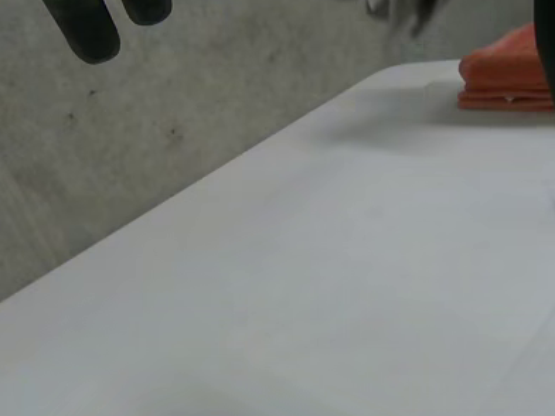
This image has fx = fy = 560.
As far as I can tell, the spot at (232, 290) is 47.5cm from the camera.
The real-world distance between the spot at (431, 96) and the spot at (329, 120) is approximately 15.4cm.
The segment joining the spot at (276, 231) and the spot at (511, 81) has a length of 30.6cm.
